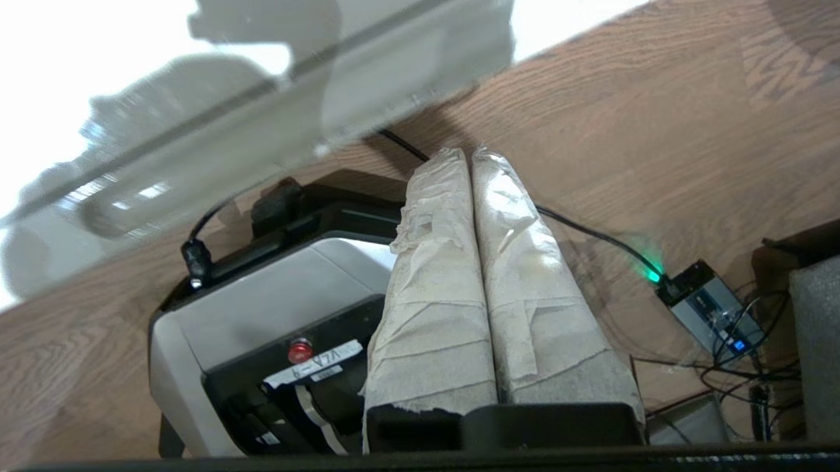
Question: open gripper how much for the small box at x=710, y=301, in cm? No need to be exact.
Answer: Approximately 10cm.

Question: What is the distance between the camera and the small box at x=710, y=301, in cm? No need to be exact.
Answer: Approximately 87cm.

